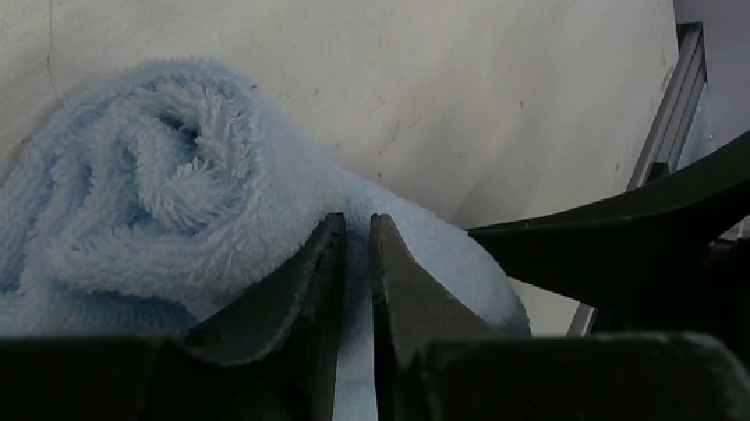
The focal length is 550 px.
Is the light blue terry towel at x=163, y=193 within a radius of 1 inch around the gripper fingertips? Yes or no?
No
